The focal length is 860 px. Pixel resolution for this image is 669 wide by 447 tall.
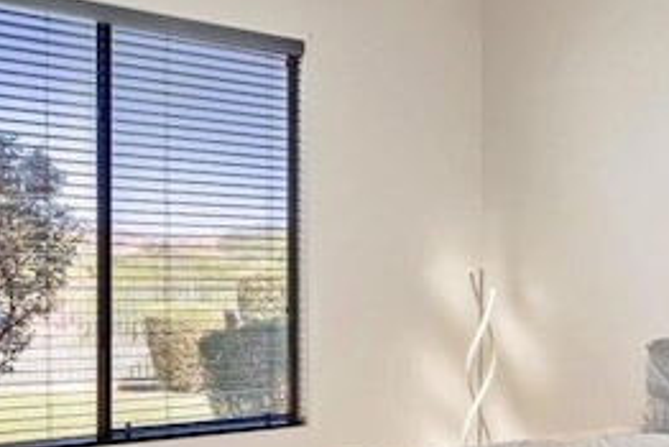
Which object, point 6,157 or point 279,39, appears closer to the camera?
point 6,157

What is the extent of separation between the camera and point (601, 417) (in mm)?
3856

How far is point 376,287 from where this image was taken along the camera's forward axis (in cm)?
426

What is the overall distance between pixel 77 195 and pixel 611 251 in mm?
2327

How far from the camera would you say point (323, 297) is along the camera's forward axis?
4092 millimetres

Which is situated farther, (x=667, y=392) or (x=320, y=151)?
(x=320, y=151)

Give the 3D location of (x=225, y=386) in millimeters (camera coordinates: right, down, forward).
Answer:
(-485, 744, 3892)

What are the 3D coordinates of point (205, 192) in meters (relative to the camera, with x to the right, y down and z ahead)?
(-0.57, -0.13, 3.92)

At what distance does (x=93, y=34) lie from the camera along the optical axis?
369 cm

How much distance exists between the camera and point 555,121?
4.21m

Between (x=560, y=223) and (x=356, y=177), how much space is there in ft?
3.34

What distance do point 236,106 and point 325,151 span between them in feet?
1.54

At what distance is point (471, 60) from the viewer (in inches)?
185

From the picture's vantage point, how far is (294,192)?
4.13 m

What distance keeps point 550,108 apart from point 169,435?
2366mm

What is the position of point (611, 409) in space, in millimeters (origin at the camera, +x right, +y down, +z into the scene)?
(1261, 848, 3805)

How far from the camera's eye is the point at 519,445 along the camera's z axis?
2943 mm

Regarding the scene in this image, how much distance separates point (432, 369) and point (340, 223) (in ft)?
3.00

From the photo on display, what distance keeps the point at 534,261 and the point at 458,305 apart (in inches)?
19.5

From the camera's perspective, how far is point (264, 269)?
159 inches
